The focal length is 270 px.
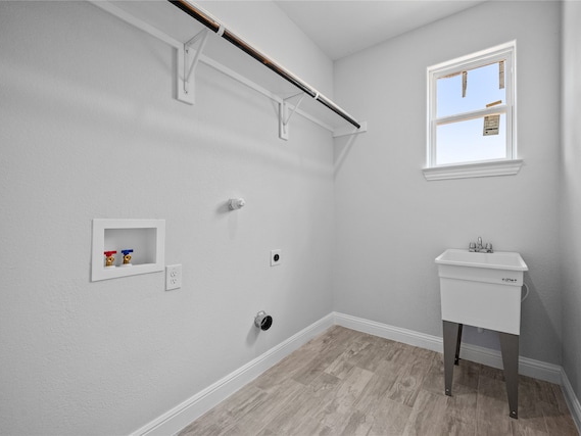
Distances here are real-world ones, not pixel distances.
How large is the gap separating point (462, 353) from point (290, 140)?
81.5 inches

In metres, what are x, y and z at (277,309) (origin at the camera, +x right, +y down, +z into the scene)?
(-0.09, 0.68, 1.98)

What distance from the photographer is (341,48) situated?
8.08 ft

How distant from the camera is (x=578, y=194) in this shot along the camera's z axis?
50.4 inches

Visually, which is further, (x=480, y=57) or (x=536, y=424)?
(x=480, y=57)

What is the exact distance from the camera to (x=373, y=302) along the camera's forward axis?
238 centimetres

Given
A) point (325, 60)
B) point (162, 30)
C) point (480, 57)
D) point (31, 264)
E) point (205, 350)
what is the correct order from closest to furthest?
point (31, 264) < point (162, 30) < point (205, 350) < point (480, 57) < point (325, 60)

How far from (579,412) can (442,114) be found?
79.5 inches

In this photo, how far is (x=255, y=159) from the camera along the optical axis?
1.81 m

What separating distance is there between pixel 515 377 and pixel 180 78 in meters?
2.31

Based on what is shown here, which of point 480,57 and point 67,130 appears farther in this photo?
point 480,57

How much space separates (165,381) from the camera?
4.36 ft

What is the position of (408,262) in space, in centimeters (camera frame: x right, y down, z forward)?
(100, 38, 219)

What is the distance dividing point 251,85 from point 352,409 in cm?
202

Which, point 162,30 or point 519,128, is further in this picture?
point 519,128

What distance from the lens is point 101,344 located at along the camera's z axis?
1.12 meters

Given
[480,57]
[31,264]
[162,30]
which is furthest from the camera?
[480,57]

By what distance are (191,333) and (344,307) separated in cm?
156

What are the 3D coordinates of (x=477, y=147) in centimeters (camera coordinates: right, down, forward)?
(144, -54, 198)

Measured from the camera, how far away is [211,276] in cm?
154

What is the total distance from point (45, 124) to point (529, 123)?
2595mm

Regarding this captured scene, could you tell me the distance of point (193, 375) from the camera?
4.74 feet

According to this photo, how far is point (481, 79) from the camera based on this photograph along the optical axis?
199cm
